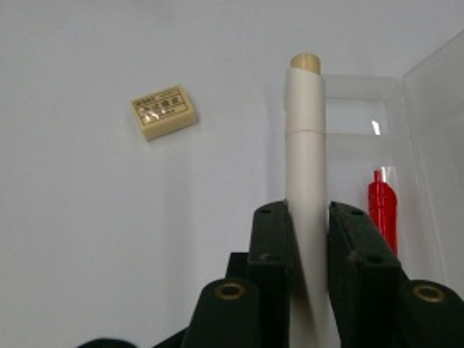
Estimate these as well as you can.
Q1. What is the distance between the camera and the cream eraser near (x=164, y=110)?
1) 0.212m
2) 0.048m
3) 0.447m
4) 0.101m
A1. 1

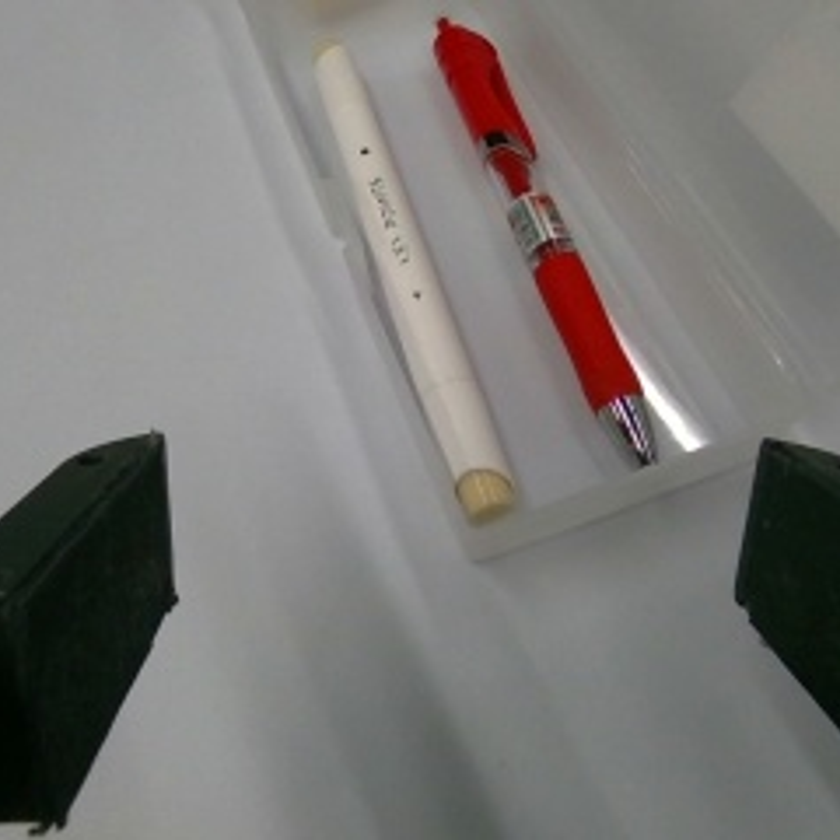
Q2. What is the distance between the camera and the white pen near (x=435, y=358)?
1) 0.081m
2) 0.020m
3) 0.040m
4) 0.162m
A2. 4

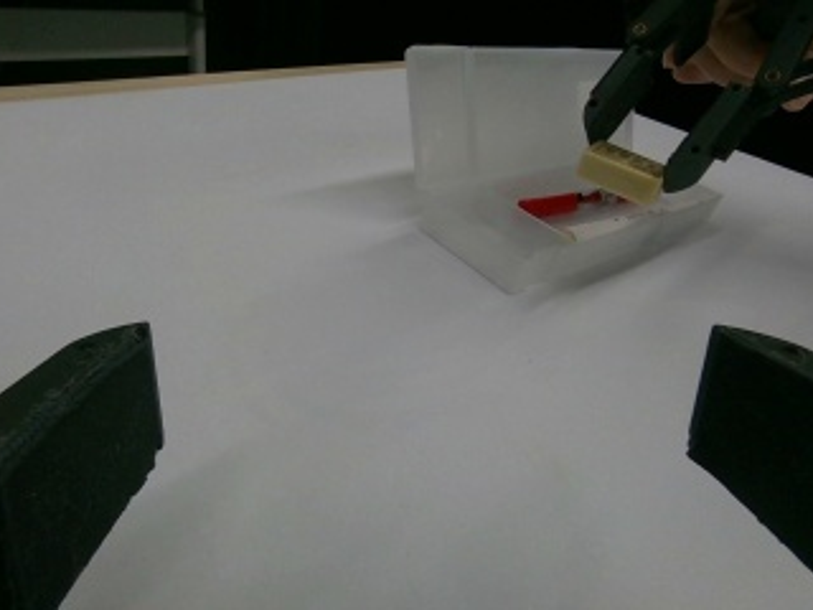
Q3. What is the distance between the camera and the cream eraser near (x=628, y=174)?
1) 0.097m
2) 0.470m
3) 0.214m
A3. 3

